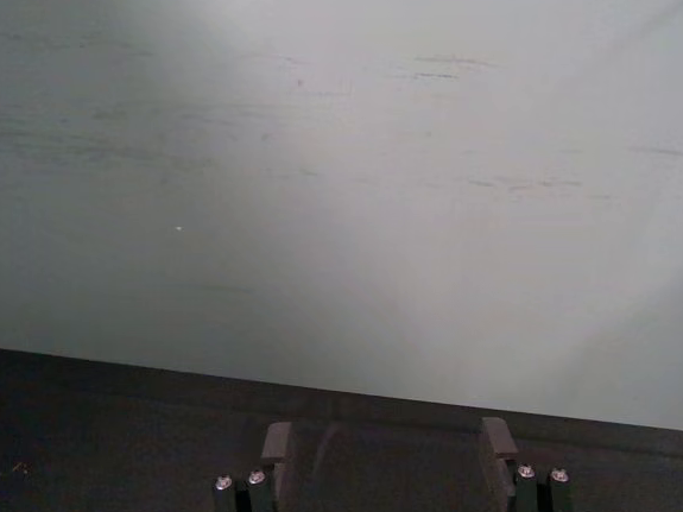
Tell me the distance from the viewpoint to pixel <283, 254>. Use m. Its depth is about 0.673 metres.
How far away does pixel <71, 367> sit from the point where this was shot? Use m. Close to 0.399 metres.
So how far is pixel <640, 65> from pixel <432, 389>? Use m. They're about 0.505 metres apart.
